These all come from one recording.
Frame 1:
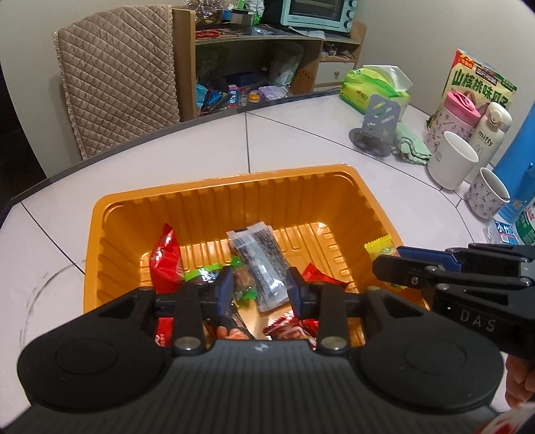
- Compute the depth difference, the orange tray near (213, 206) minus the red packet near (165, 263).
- The orange tray near (213, 206) is farther by 1.5 inches.
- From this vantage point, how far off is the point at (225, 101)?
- Maybe 36.3 inches.
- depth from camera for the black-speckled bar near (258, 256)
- It's about 9.1 inches away.
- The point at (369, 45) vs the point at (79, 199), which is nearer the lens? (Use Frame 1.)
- It's the point at (79, 199).
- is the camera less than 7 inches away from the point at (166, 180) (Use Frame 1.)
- no
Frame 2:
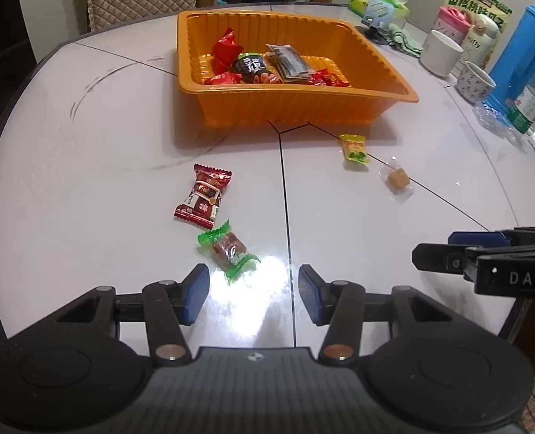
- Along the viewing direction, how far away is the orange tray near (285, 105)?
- It's about 11.3 inches away.
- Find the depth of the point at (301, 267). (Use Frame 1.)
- Approximately 10.1 inches.
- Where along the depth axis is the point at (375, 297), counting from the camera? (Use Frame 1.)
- I'd estimate 3.3 inches.
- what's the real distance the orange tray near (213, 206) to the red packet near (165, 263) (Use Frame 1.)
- Just about 2.9 inches.
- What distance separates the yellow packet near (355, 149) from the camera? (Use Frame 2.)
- Roughly 11.9 inches from the viewpoint.
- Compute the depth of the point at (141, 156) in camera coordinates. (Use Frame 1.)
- 13.6 inches, roughly.
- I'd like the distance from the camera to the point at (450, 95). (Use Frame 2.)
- The camera is 18.4 inches from the point at (450, 95).
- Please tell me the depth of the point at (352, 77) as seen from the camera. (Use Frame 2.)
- Maybe 15.2 inches.
